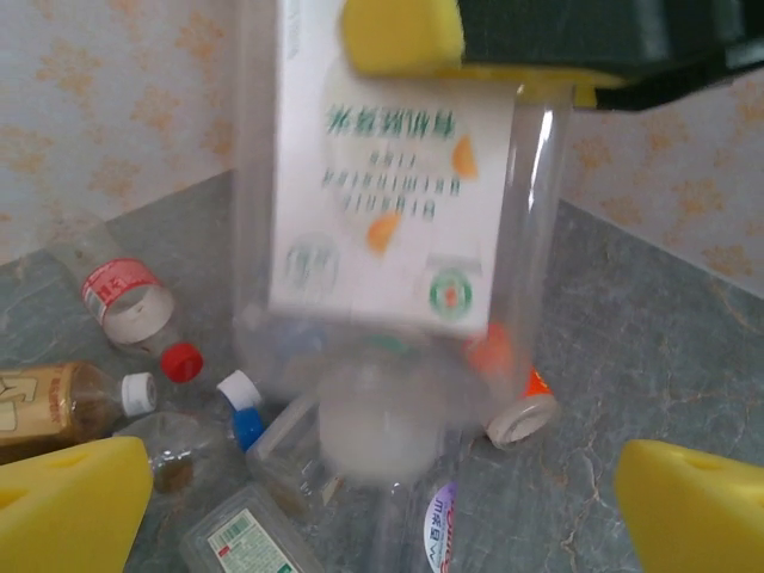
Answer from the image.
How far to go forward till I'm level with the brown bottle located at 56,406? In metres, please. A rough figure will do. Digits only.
0.18

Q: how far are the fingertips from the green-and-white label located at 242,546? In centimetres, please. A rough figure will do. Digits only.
21

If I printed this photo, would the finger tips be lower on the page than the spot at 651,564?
no

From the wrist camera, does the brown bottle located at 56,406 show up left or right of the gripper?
left

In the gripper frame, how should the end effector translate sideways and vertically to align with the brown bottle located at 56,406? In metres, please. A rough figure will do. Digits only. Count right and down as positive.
-0.22, 0.14

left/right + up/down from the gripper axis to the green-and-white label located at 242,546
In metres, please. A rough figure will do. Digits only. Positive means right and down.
-0.08, 0.17

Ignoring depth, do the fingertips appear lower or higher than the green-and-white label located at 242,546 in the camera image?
higher

